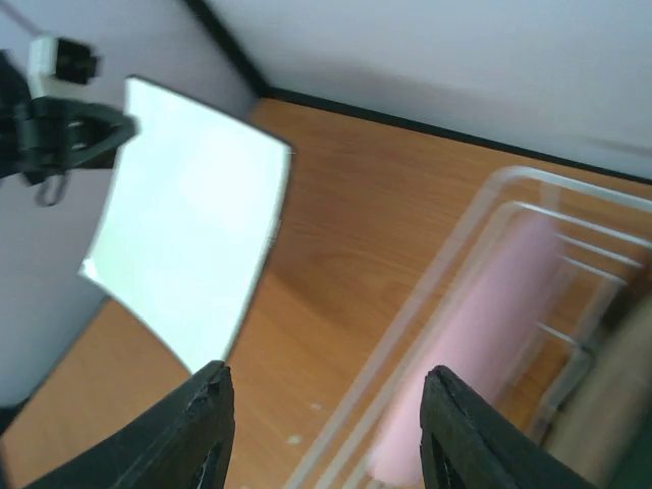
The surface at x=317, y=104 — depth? Roughly 66.2 centimeters from the viewpoint.
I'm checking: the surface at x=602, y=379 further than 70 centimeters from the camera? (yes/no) No.
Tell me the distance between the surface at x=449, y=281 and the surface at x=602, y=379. I'd say 14.8 centimeters.
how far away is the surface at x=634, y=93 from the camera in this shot About 30.7 centimeters.
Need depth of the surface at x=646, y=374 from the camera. The depth is 29.3 centimeters.
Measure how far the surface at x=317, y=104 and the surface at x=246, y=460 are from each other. About 52.6 centimeters, straight-line.
